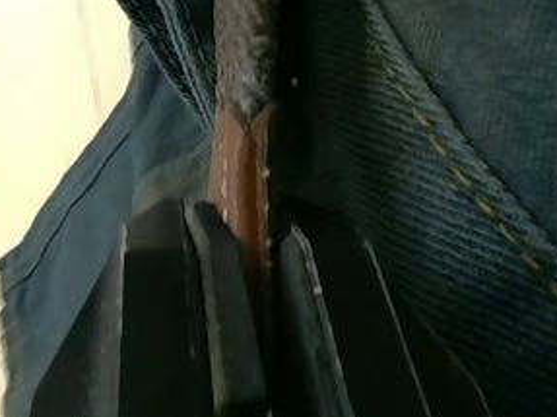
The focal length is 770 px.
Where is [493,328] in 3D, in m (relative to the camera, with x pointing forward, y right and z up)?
(0.085, 0.023, -0.013)

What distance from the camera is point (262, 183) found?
3.26 inches

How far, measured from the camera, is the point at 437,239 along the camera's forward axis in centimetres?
9.2

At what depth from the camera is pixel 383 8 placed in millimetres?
107

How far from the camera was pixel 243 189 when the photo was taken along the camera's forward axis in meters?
0.083

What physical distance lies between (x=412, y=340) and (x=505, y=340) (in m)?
0.021

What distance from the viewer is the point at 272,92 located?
8.9 centimetres

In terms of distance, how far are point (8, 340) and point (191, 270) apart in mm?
333

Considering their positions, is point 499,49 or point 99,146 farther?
point 99,146

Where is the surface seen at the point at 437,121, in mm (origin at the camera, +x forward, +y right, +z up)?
(103, 21, 11)

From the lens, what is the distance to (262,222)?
0.081 meters

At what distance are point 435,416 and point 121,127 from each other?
25.5cm

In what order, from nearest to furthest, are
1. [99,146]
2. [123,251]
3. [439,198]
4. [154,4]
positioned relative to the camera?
[123,251] < [439,198] < [154,4] < [99,146]

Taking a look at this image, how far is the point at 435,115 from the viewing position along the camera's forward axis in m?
0.101

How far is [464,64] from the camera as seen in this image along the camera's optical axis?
0.103 m

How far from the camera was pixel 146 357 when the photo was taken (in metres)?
0.063

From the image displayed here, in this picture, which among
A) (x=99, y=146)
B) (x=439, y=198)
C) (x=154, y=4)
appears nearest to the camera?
(x=439, y=198)

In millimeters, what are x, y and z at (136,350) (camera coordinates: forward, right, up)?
(63, -12, -12)

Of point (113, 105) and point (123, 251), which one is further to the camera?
point (113, 105)

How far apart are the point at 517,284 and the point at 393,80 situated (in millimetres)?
33
